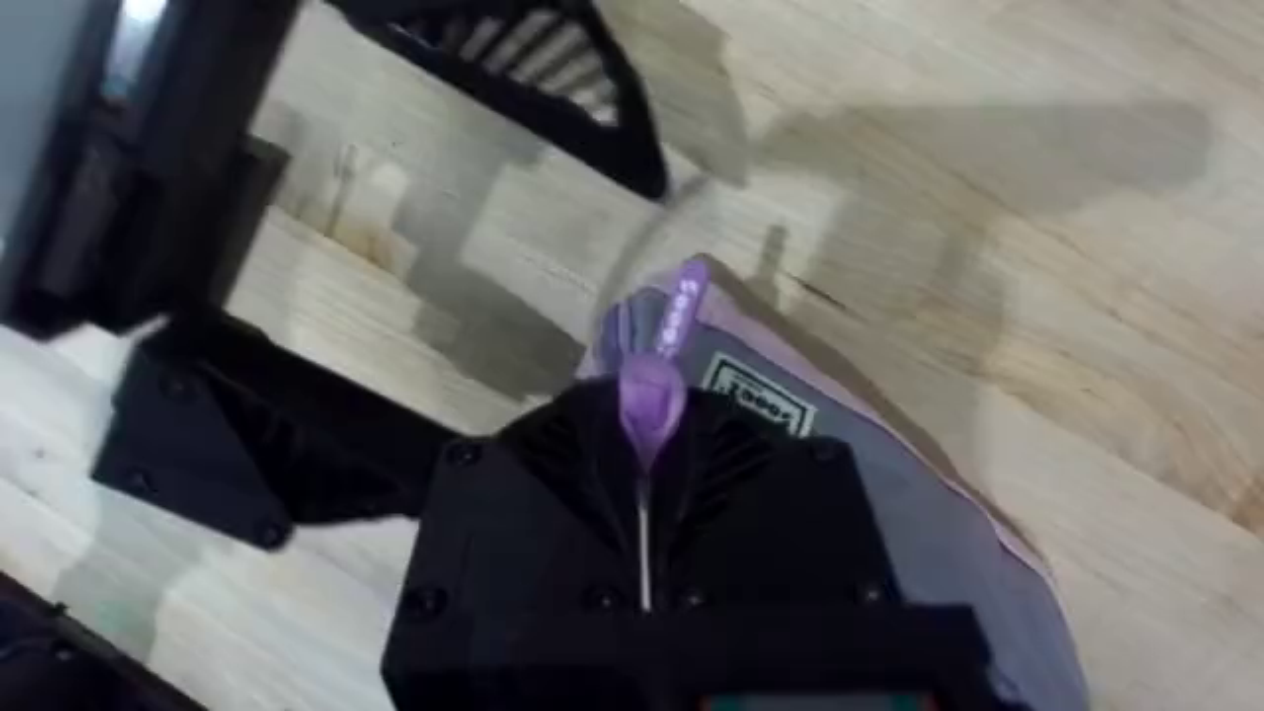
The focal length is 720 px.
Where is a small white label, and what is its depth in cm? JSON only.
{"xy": [735, 378], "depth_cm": 22.8}
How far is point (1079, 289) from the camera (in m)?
0.28
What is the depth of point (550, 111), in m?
0.17
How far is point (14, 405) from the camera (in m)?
0.40
